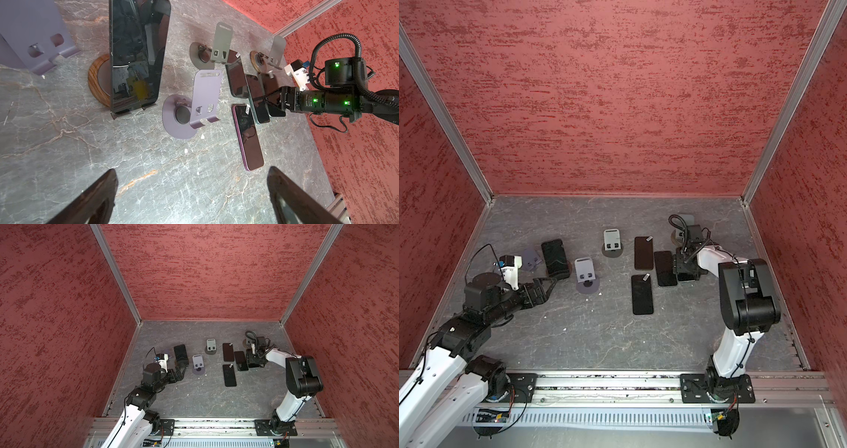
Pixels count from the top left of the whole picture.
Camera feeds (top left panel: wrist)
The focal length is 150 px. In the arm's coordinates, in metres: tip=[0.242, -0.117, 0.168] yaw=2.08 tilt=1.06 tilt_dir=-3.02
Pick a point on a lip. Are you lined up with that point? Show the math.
Lip: pixel (117, 116)
Where the gripper would land if it went straight down: (126, 175)
Offset right in the picture ≈ -0.031 m
Offset up in the picture ≈ 0.068 m
Picture right, in the arm's axes = (cos(yaw), sin(yaw)) = (cos(2.08), sin(2.08)) = (-0.487, 0.873)
Picture up, in the arm's axes = (-sin(yaw), cos(yaw)) = (-0.873, -0.487)
Move = offset right × picture right + offset up × picture up = -0.031 × (-0.487, 0.873) + 0.068 × (-0.873, -0.487) = (-0.044, -0.060) m
Goal = tip + move = (0.242, -0.117) + (-0.044, -0.060) = (0.198, -0.177) m
Distance to move = √((-0.044)² + (-0.060)²) = 0.074 m
Lined up (within 0.02 m)? 0.074 ≥ 0.02, so no
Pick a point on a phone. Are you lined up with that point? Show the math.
Phone: pixel (137, 49)
Where the gripper would land if it went straight down: (126, 175)
Offset right in the picture ≈ -0.033 m (measured parallel to the ground, though from here the point appears right of the landing spot)
Offset up in the picture ≈ 0.128 m
Picture right, in the arm's axes = (cos(yaw), sin(yaw)) = (cos(2.08), sin(2.08)) = (-0.487, 0.873)
Picture up, in the arm's axes = (-sin(yaw), cos(yaw)) = (-0.873, -0.487)
Move = offset right × picture right + offset up × picture up = -0.033 × (-0.487, 0.873) + 0.128 × (-0.873, -0.487) = (-0.096, -0.091) m
Goal = tip + move = (0.242, -0.117) + (-0.096, -0.091) = (0.146, -0.208) m
Distance to move = √((-0.096)² + (-0.091)²) = 0.132 m
Lined up (within 0.02 m)? 0.132 ≥ 0.02, so no
